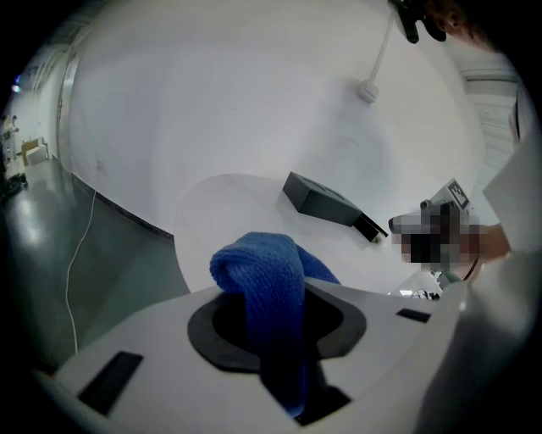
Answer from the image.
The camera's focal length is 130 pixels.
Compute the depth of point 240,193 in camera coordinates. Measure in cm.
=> Approximately 28.9 cm.
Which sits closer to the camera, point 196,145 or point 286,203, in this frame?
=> Point 286,203.
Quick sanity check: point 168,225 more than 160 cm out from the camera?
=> No.
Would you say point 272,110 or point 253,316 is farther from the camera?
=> Point 272,110.
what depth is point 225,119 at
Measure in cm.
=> Approximately 49.2 cm.
